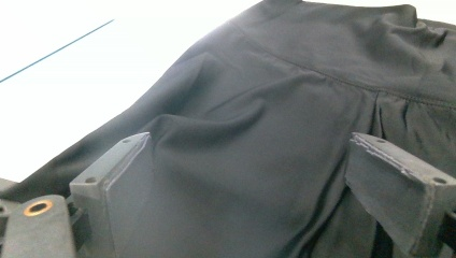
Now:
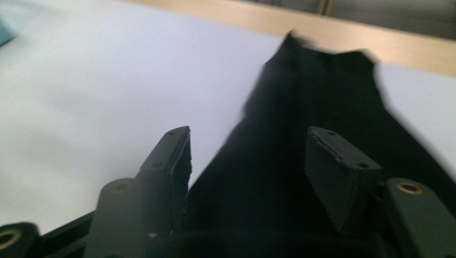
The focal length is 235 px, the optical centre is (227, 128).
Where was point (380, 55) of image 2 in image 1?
out of view
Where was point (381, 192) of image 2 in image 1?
on the gripper
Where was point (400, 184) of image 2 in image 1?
on the gripper
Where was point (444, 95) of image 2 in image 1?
out of view
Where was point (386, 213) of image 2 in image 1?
on the gripper
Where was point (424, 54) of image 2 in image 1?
out of view
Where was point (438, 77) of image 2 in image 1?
out of view
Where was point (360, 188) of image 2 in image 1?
on the gripper
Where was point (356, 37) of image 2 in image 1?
out of view
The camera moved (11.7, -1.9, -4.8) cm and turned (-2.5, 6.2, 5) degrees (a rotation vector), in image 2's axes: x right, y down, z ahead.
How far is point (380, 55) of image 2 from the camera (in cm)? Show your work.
Same point in image 1: out of view, so can't triangulate
Estimated depth ≈ 29.3 cm
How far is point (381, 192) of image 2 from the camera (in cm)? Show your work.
Same point in image 1: it moves with the camera, so can't triangulate
Estimated depth ≈ 7.0 cm
